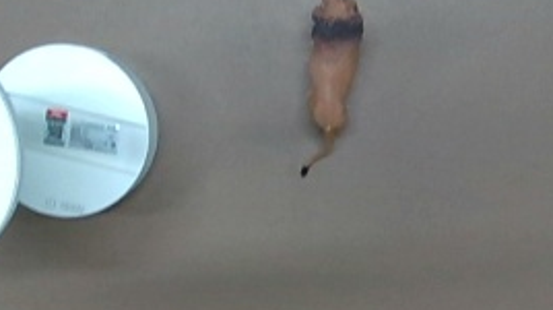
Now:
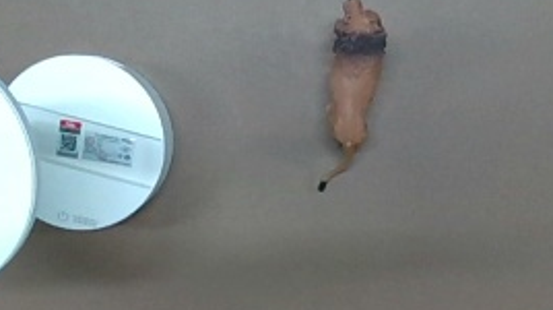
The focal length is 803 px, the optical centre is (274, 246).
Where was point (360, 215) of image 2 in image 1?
[341, 200]
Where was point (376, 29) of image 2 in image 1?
[353, 15]
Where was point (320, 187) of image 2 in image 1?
[303, 172]
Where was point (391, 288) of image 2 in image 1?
[373, 270]
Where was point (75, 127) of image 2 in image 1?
[61, 115]
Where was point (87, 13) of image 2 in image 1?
[72, 4]
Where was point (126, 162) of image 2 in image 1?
[112, 149]
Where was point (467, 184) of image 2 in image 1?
[446, 168]
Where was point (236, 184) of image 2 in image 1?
[220, 171]
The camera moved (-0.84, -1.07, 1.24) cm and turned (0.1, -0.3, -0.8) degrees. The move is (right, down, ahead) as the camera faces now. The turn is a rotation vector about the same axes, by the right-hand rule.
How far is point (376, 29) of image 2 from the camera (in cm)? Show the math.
Same point in image 1: (353, 15)
Lens distortion: small
With the camera's turn undone = (353, 15) rotated by (-0.1, 0.3, 0.8) degrees = (360, 18)
Parallax in x = 360 − 376 = -16 px
Pixels from centre = 360 − 274 = 86 px
Depth = (focal length × move right − pixels from centre × move ahead) / parallax = (803 × (-0.84) − 86 × 1.24) / (-16) = (-674.52 − 106.64) / (-16) = -781.16 / (-16) = 48.8 cm
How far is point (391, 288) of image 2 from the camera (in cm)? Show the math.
Same point in image 1: (373, 270)
Lens distortion: small
With the camera's turn undone = (373, 270) rotated by (-0.1, 0.3, 0.8) degrees = (377, 273)
Parallax in y = 273 − 288 = -15 px
Pixels from centre = 273 − 246 = 27 px
Depth = (focal length × move down − pixels from centre × move ahead) / parallax = (803 × (-1.07) − 27 × 1.24) / (-15) = (-859.21 − 33.48) / (-15) = -892.69 / (-15) = 59.5 cm
